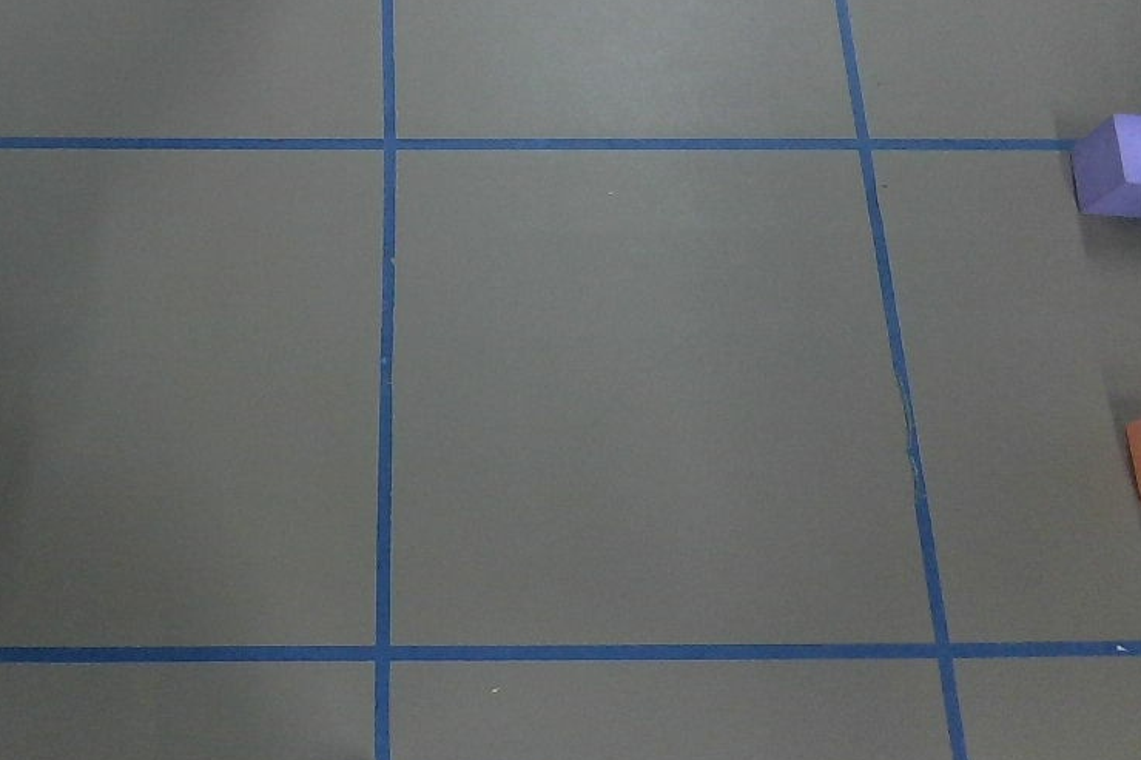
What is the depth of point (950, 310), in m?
0.856
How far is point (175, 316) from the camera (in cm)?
84.9
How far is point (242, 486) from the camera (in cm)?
79.9
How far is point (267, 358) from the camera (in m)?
0.831
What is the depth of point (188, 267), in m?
0.860
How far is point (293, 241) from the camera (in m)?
0.865
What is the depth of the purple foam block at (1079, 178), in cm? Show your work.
Physical span ≈ 6.2 cm
Edge pixels: (1075, 141), (1083, 215)
Span in the image = √((1083 - 1075)² + (215 - 141)²) = 74 px
Focal length ≈ 1080 px
Depth = focal length · physical span / span in the image = 1080 · 6.2 / 74 = 90.5 cm
